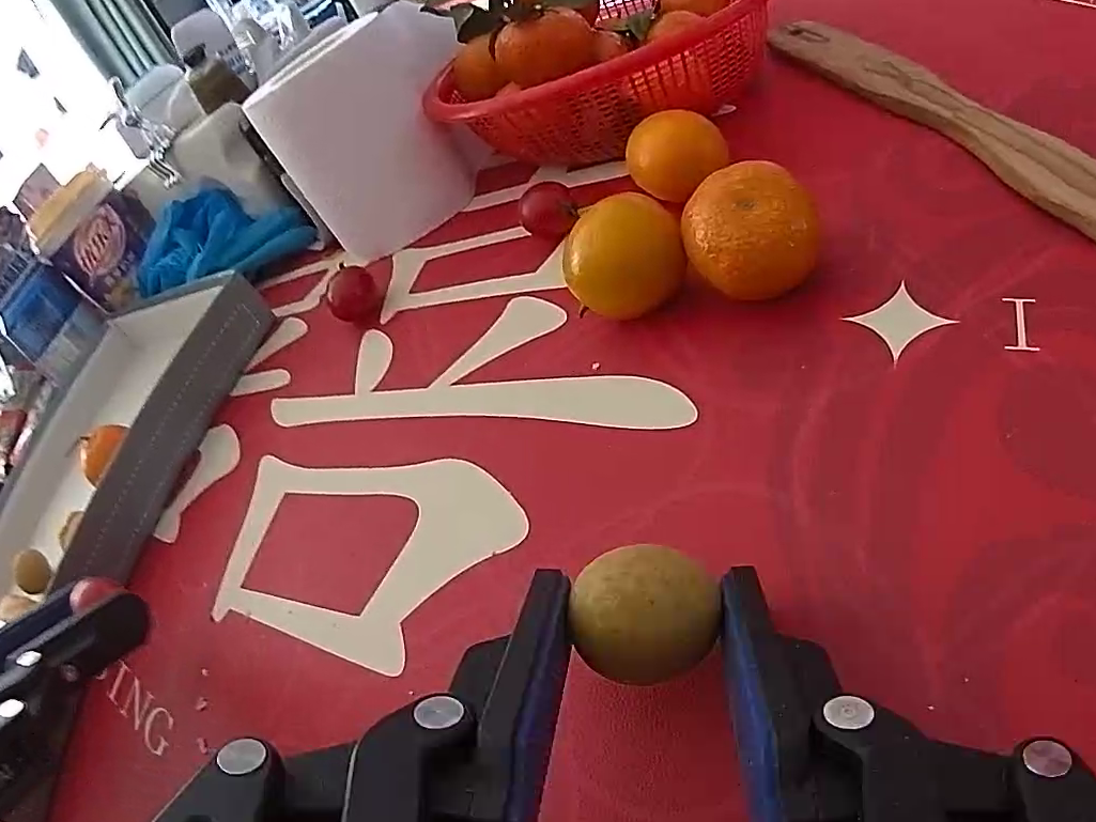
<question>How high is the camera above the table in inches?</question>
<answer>4.9 inches</answer>
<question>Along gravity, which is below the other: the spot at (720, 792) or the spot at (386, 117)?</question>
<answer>the spot at (720, 792)</answer>
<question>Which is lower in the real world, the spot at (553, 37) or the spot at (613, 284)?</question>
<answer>the spot at (613, 284)</answer>
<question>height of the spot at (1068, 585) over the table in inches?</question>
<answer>0.0 inches</answer>
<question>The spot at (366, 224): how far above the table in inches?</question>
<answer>0.8 inches</answer>
